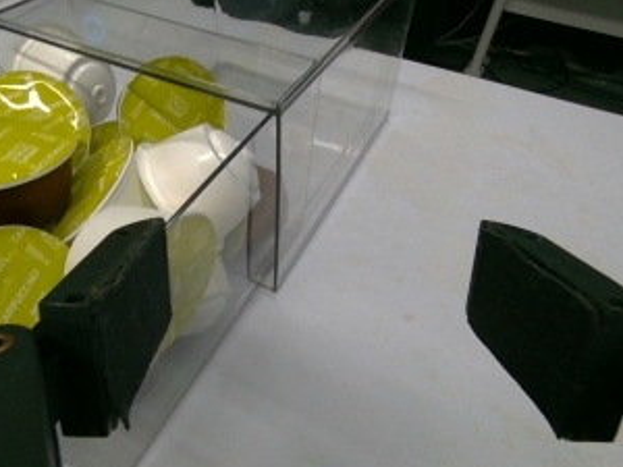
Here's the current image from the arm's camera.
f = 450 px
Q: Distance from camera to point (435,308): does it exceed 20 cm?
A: yes
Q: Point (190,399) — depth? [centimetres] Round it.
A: 20 cm
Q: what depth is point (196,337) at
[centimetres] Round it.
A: 21 cm
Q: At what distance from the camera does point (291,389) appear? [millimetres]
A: 203 mm
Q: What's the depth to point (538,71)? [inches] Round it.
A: 70 in
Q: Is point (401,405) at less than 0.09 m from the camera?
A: no
